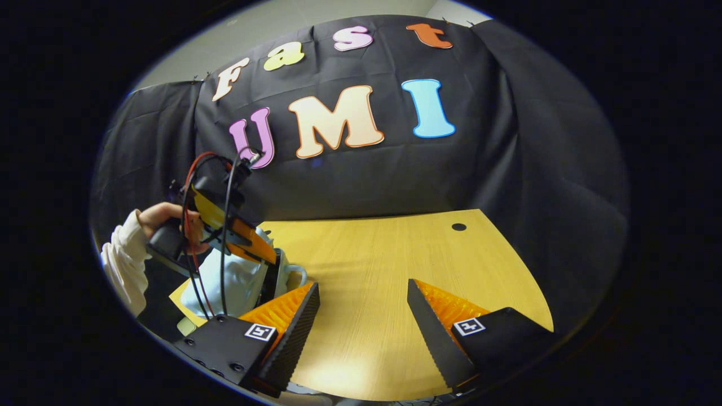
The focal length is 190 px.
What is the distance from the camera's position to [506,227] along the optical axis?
2.465 feet

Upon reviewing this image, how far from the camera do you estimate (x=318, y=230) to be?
777mm

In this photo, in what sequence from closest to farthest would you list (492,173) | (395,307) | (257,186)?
(395,307), (492,173), (257,186)

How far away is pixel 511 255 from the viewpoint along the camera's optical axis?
0.385 metres

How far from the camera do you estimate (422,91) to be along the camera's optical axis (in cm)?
56.8

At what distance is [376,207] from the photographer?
79.5 centimetres

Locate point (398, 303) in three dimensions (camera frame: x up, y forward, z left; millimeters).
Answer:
(-247, 360, -86)

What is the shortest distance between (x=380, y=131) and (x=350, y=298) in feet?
2.170

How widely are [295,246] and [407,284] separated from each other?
1.524 feet

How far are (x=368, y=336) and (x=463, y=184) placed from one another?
722mm

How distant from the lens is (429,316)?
9.0cm

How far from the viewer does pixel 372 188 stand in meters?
0.758

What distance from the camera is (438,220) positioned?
27.21 inches

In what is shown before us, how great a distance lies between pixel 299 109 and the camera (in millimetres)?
668

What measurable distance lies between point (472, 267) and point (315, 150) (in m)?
0.753

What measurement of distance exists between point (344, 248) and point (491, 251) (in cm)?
48.9

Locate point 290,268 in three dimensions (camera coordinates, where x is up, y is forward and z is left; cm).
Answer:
(-20.3, 48.2, 20.9)

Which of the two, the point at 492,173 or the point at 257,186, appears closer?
the point at 492,173

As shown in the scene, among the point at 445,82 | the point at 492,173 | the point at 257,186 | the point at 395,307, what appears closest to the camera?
the point at 395,307

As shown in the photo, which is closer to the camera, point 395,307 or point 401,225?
point 395,307

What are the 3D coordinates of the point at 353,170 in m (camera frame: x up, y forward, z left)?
(0.176, 0.740, 0.031)

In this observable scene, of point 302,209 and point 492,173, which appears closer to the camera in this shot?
point 492,173

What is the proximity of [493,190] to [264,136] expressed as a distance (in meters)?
1.124
